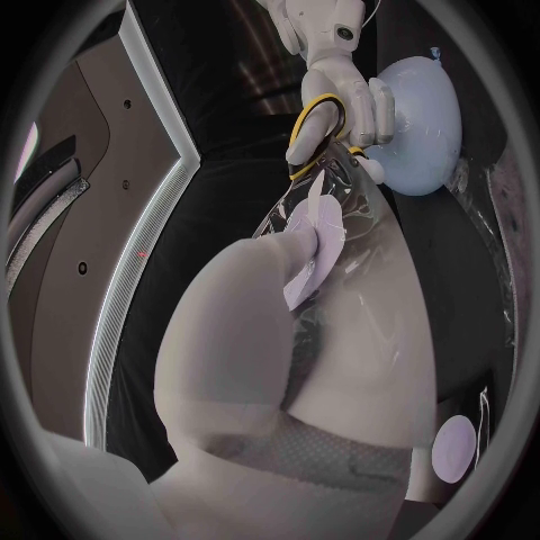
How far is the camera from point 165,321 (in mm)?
822

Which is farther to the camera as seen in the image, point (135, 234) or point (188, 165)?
point (188, 165)

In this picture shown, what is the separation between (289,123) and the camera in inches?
39.58

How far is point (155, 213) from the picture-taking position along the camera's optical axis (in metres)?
1.12

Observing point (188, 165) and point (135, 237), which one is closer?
point (135, 237)

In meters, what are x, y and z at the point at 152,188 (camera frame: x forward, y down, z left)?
(1.039, -0.594, 1.070)

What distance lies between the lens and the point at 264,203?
3.002 ft

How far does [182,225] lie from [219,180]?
0.44 meters

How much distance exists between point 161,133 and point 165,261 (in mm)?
968

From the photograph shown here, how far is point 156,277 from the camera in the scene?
0.99 metres

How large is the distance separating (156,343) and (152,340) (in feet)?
0.20

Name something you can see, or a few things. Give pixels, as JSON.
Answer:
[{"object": "scissors", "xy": [309, 126]}, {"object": "packet", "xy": [338, 231]}, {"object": "balloon", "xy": [423, 113]}]

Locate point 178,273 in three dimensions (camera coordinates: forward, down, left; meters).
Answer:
(0.928, 0.014, 0.641)

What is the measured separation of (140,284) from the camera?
1.03m

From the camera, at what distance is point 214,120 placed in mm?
1111

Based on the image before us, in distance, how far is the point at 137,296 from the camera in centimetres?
98.6

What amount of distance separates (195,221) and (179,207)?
361mm
